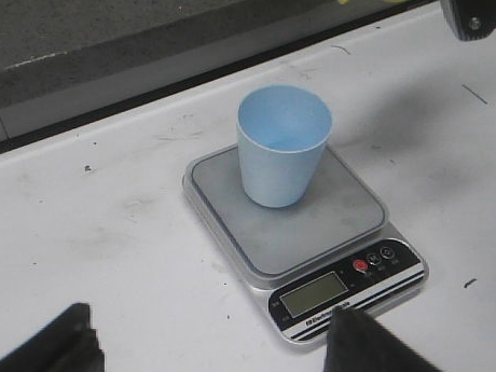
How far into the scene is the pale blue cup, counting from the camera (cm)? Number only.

43.9

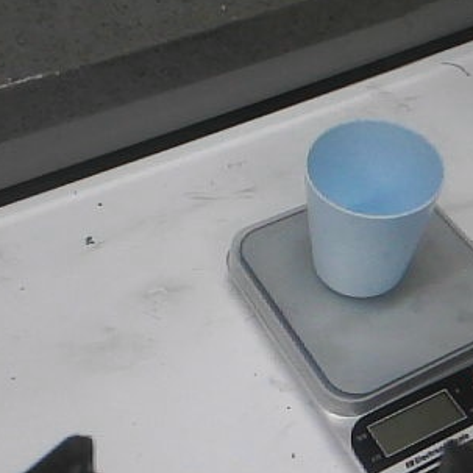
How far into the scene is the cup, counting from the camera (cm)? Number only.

43.9

